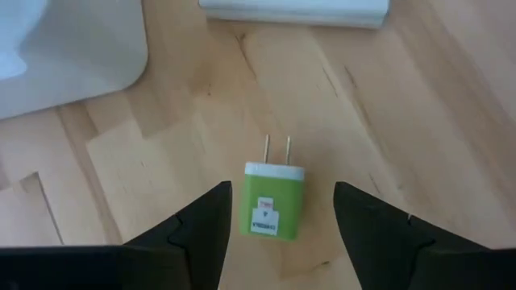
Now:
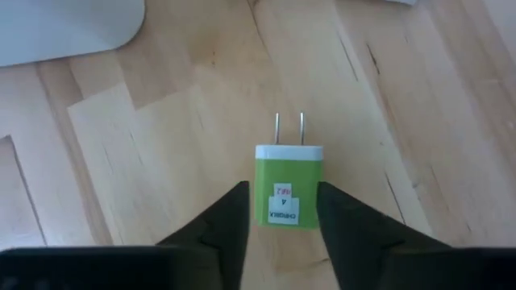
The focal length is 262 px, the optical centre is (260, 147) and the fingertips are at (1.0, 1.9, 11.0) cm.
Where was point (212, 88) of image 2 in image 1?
[210, 115]
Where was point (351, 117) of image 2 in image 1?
[336, 133]
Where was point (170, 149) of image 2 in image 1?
[176, 172]
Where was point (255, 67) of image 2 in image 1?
[246, 93]
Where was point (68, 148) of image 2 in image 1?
[87, 179]
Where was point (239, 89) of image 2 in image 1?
[233, 114]
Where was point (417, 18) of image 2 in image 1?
[385, 39]
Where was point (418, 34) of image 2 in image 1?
[389, 53]
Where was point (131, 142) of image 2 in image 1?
[142, 168]
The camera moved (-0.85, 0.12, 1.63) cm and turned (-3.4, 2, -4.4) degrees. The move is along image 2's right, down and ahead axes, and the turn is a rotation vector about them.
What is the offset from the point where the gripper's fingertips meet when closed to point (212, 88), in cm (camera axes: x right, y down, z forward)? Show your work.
Same point in image 1: (210, 115)
Lens distortion: small
Corrected for the turn = (210, 115) rotated by (3.4, -2, 4.4) degrees = (203, 95)
Parallax in x = 203 - 212 = -9 px, too small to triangulate
Depth: about 15.5 cm
Right of the camera = (x - centre x) * depth / focal length = (212 - 260) * 15.5 / 262 = -2.8 cm
Down from the camera = (y - centre y) * depth / focal length = (88 - 147) * 15.5 / 262 = -3.5 cm
Offset = (right, down, depth) - fingertips = (-2.8, -3.5, 15.5) - (1.0, 1.9, 11.0) = (-3.8, -5.4, 4.5) cm
Between the fingers? no
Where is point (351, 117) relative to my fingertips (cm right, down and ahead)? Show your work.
Same point in image 1: (336, 133)
Lens distortion: small
Corrected for the turn = (336, 133) rotated by (3.4, -2, 4.4) degrees = (328, 123)
Parallax in x = 328 - 351 = -23 px
Pixels from centre = 328 - 260 = 68 px
Depth = (focal length * move right - pixels from centre * move ahead) / parallax = (262 * (-0.85) - 68 * 1.63) / (-23) = (-222.7 - 110.84) / (-23) = -333.54 / (-23) = 14.5 cm
Right of the camera = (x - centre x) * depth / focal length = (351 - 260) * 14.5 / 262 = 5.0 cm
Down from the camera = (y - centre y) * depth / focal length = (117 - 147) * 14.5 / 262 = -1.7 cm
Offset = (right, down, depth) - fingertips = (5.0, -1.7, 14.5) - (1.0, 1.9, 11.0) = (4.0, -3.6, 3.5) cm
Between the fingers? no
